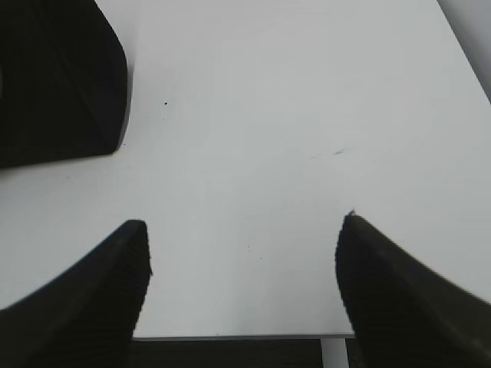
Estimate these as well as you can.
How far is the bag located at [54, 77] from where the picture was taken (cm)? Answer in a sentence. The depth is 34.9 cm.
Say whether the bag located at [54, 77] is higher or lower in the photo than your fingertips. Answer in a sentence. The bag located at [54, 77] is higher in the photo.
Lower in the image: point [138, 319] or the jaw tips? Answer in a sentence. Point [138, 319] is lower in the image.
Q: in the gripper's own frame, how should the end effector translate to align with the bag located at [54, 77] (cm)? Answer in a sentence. The offset is 16.9 cm to the left and 0.7 cm up.
